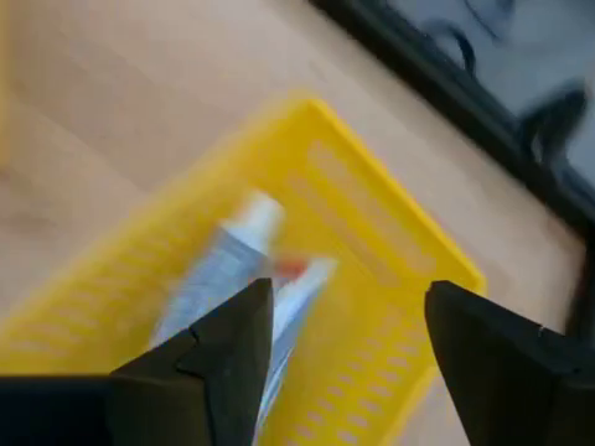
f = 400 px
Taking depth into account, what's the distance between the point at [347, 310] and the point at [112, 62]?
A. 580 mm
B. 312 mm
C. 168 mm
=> C.
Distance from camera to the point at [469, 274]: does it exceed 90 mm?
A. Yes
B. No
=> A.
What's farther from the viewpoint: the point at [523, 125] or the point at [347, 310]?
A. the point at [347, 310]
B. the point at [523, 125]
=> B.
